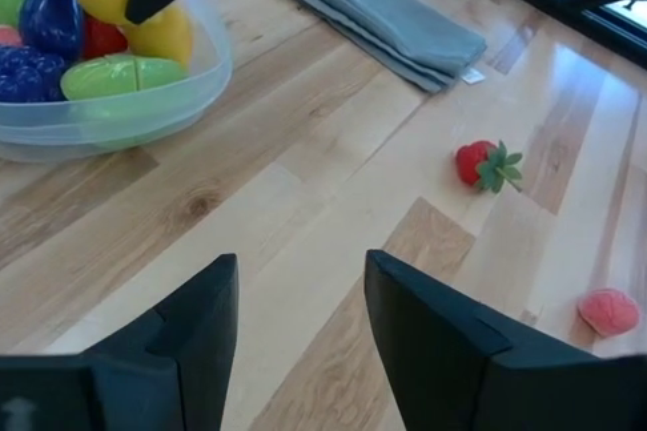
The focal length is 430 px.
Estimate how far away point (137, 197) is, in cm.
24.2
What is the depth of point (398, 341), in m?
0.084
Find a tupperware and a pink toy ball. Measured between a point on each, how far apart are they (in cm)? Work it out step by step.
Tupperware: at (29, 132), depth ≈ 19.9 cm
Pink toy ball: at (609, 310), depth ≈ 25.6 cm
Gap in the image plane ≈ 33.1 cm
Depth gap = 25.6 − 19.9 = 5.7 cm
Straight-line distance = √(gap in the image plane² + depth gap²) = √(33.1² + 5.7²) = 33.6 cm
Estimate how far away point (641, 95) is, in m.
0.485
